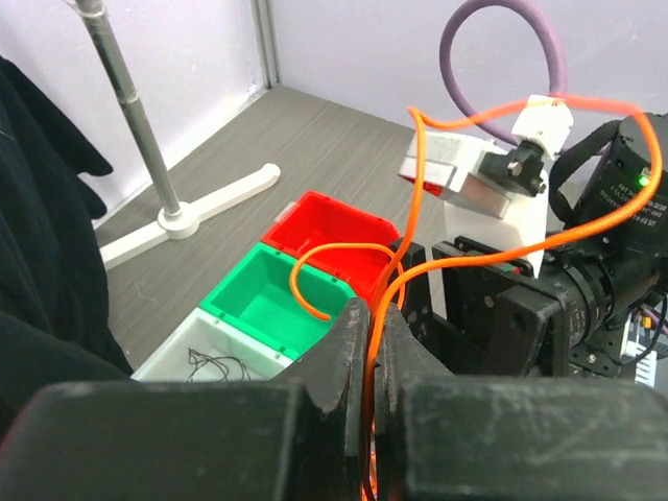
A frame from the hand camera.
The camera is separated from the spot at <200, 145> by 890 mm.
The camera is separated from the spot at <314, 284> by 601 mm.
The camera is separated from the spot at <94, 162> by 647 mm.
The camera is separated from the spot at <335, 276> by 637 mm.
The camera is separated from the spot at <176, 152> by 864 mm.
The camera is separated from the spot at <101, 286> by 606 mm.
